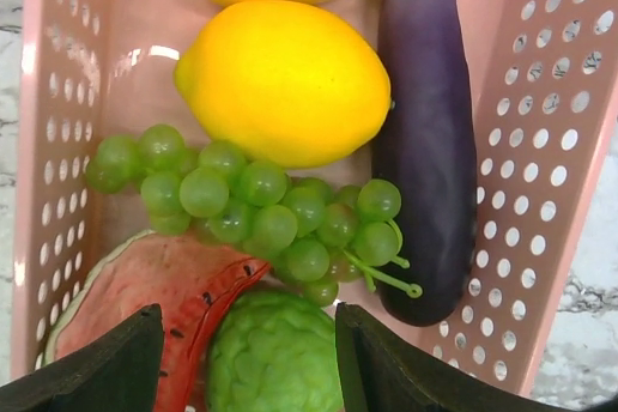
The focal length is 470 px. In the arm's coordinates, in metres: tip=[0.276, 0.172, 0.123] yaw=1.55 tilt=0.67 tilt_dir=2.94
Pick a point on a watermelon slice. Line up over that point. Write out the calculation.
Watermelon slice: pixel (195, 280)
Where the gripper would land: (234, 263)
Offset right in the picture: about -0.018 m
Offset up in the picture: about -0.005 m
Picture right, in the arm's axes = (cos(yaw), sin(yaw)) = (cos(1.55), sin(1.55)) = (0.021, 1.000)
Picture up, in the arm's axes = (-sin(yaw), cos(yaw)) = (-1.000, 0.021)
Move = offset right * picture right + offset up * picture up = -0.018 * (0.021, 1.000) + (-0.005) * (-1.000, 0.021) = (0.005, -0.018) m
Goal = tip + move = (0.276, 0.172) + (0.005, -0.018) = (0.281, 0.154) m
Length of the move = sqrt(0.005^2 + (-0.018)^2) = 0.019 m
Already lined up (within 0.02 m)? 0.019 < 0.02, so yes
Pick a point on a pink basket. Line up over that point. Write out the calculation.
Pink basket: pixel (107, 26)
Where the gripper would land: (234, 263)
Offset right in the picture: about -0.053 m
Offset up in the picture: about 0.108 m
Picture right, in the arm's axes = (cos(yaw), sin(yaw)) = (cos(1.55), sin(1.55)) = (0.021, 1.000)
Picture up, in the arm's axes = (-sin(yaw), cos(yaw)) = (-1.000, 0.021)
Move = offset right * picture right + offset up * picture up = -0.053 * (0.021, 1.000) + 0.108 * (-1.000, 0.021) = (-0.109, -0.051) m
Goal = tip + move = (0.276, 0.172) + (-0.109, -0.051) = (0.167, 0.121) m
Length of the move = sqrt((-0.109)^2 + (-0.051)^2) = 0.120 m
Already lined up (within 0.02 m)? 0.120 >= 0.02, so no
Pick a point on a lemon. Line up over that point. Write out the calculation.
Lemon: pixel (278, 77)
Where the gripper would land: (234, 263)
Offset right in the picture: about 0.017 m
Offset up in the picture: about 0.079 m
Picture right, in the arm's axes = (cos(yaw), sin(yaw)) = (cos(1.55), sin(1.55)) = (0.021, 1.000)
Picture up, in the arm's axes = (-sin(yaw), cos(yaw)) = (-1.000, 0.021)
Move = offset right * picture right + offset up * picture up = 0.017 * (0.021, 1.000) + 0.079 * (-1.000, 0.021) = (-0.079, 0.019) m
Goal = tip + move = (0.276, 0.172) + (-0.079, 0.019) = (0.197, 0.191) m
Length of the move = sqrt((-0.079)^2 + 0.019^2) = 0.081 m
Already lined up (within 0.02 m)? 0.081 >= 0.02, so no
